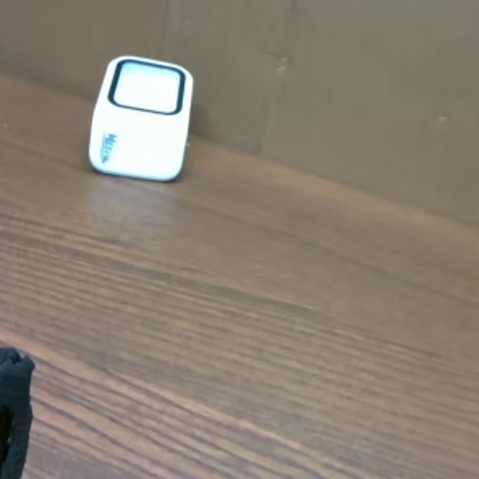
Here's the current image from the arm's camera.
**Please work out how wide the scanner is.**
8.9 cm

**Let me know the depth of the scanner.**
50.7 cm

